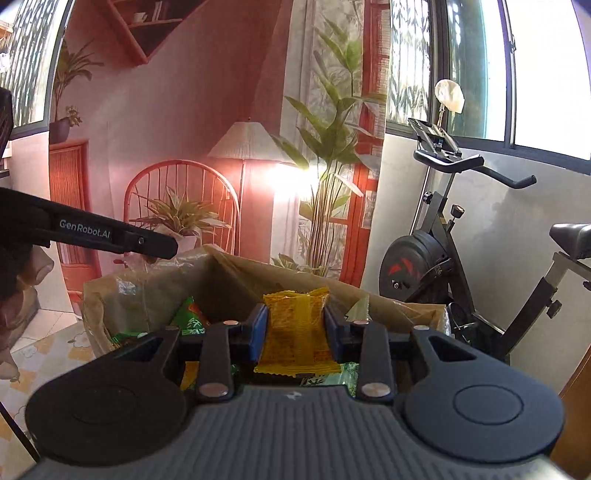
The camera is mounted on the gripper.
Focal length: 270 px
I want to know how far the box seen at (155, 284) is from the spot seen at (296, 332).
21.2 centimetres.
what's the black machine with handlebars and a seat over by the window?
It's an exercise bike.
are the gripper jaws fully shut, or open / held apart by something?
Held apart, around a packet
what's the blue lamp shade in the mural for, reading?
The shade isn't blue, it's whitish
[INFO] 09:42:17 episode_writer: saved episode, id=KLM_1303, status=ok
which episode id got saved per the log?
KLM_1303
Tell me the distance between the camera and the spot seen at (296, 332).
12.8 centimetres.
